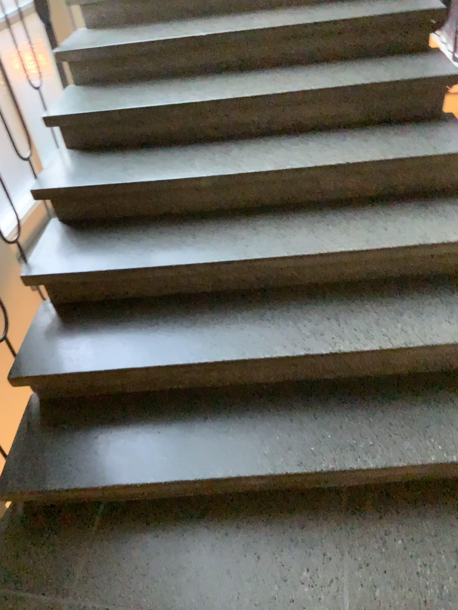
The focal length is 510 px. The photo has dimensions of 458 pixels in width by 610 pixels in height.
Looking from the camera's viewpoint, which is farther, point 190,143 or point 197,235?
point 190,143

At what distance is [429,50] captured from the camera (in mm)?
2109

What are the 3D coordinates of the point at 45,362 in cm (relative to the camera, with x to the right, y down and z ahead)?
(-59, 21, 165)

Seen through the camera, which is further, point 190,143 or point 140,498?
point 190,143

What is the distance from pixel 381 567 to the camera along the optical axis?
133 centimetres

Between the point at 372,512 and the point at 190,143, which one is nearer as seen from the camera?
the point at 372,512

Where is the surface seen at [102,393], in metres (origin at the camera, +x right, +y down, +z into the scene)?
(-0.41, 0.31, 1.69)

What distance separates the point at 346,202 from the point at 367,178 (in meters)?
0.11

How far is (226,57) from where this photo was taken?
216cm

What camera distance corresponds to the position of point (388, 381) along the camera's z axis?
5.34 feet

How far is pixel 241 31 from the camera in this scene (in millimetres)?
2154

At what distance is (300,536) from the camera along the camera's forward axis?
141 cm

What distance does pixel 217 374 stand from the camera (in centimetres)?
163

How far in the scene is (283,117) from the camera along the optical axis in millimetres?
1991

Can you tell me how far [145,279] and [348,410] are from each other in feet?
2.65

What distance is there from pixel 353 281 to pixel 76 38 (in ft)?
5.19

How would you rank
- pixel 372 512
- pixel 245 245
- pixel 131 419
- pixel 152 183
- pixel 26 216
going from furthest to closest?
pixel 26 216
pixel 152 183
pixel 245 245
pixel 131 419
pixel 372 512

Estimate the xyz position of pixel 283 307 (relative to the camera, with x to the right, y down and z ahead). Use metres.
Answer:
(0.19, 0.03, 1.72)

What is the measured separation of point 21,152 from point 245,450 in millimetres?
1865

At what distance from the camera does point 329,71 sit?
204 cm

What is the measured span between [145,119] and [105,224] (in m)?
0.45

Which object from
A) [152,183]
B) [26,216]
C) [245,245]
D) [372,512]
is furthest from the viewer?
[26,216]

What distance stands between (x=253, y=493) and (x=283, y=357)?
0.41 m
